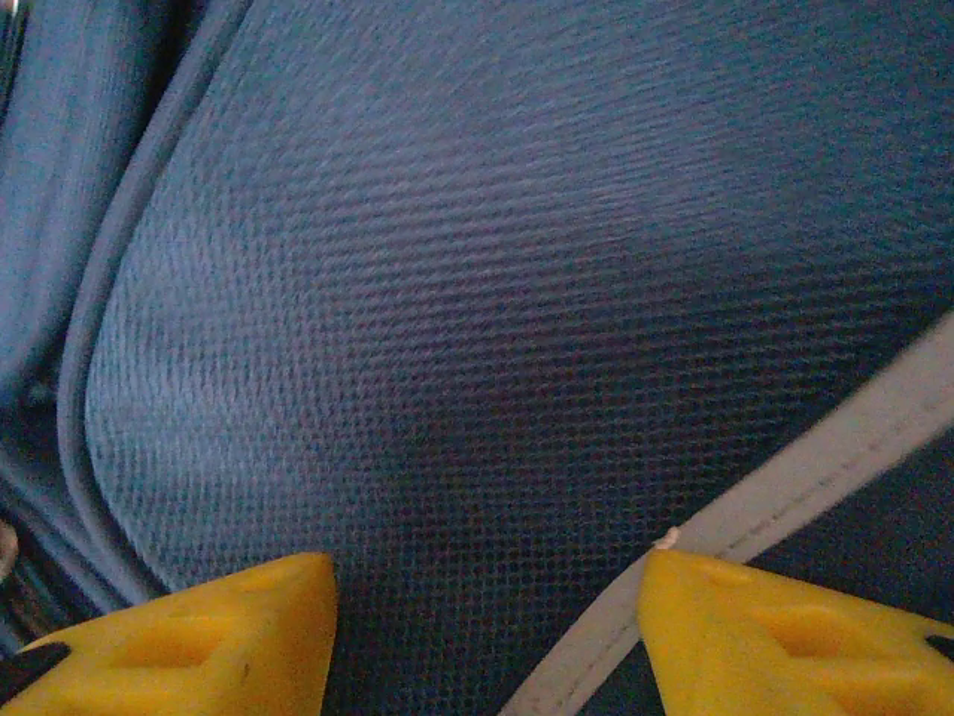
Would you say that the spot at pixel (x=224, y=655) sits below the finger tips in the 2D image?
Yes.
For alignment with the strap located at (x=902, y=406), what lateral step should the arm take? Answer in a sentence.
To be in line with the strap located at (x=902, y=406), the fingertips should slide 56 millimetres right.
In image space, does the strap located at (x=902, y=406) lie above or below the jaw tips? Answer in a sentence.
In the frame, the strap located at (x=902, y=406) is above the jaw tips.
